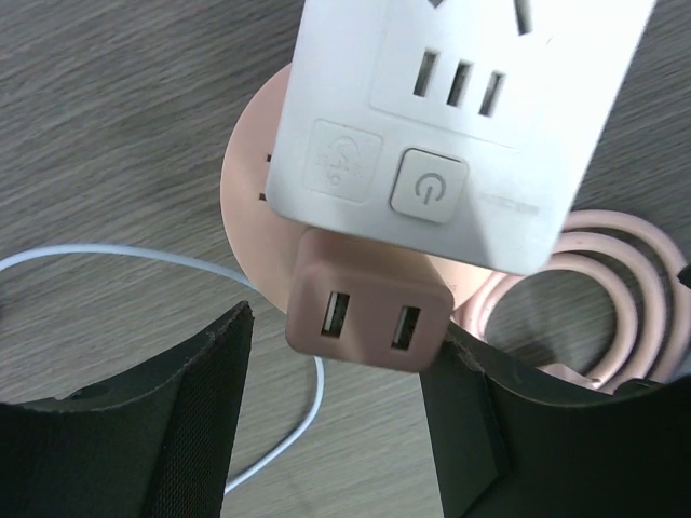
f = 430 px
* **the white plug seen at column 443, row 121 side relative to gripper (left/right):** Right.
